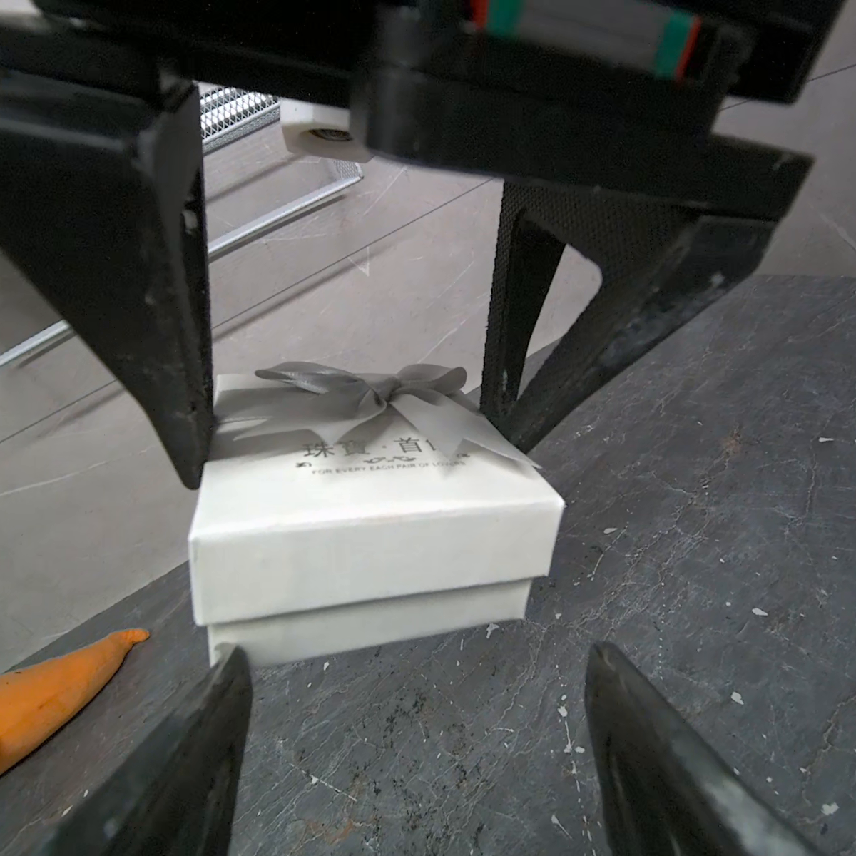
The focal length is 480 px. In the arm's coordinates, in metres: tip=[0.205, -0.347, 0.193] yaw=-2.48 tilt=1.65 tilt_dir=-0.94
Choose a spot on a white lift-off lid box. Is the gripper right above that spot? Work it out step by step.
White lift-off lid box: at (370, 535)
Spot straight below the gripper: (417, 680)
Error right in the picture: about 0.001 m
Error up in the picture: about 0.007 m
Picture right, in the arm's axes = (cos(yaw), sin(yaw)) = (cos(-2.48), sin(-2.48)) = (-0.789, -0.614)
Picture up, in the arm's axes = (-sin(yaw), cos(yaw)) = (0.614, -0.789)
Move = error right * picture right + error up * picture up = 0.001 * (-0.789, -0.614) + 0.007 * (0.614, -0.789) = (0.004, -0.006) m
Goal = tip + move = (0.205, -0.347) + (0.004, -0.006) = (0.209, -0.353) m
Distance to move = sqrt(0.004^2 + (-0.006)^2) = 0.007 m
Lined up (within 0.02 m)? 0.007 < 0.02, so yes
